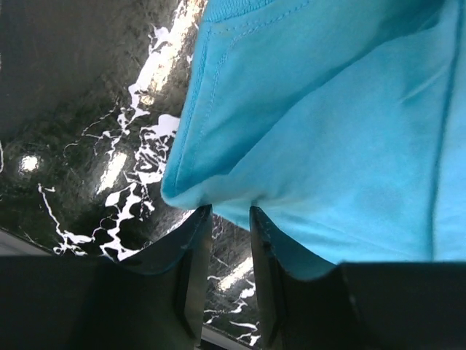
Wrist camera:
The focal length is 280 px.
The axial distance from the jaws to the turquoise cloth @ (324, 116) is two centimetres.
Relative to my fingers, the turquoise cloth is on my right.
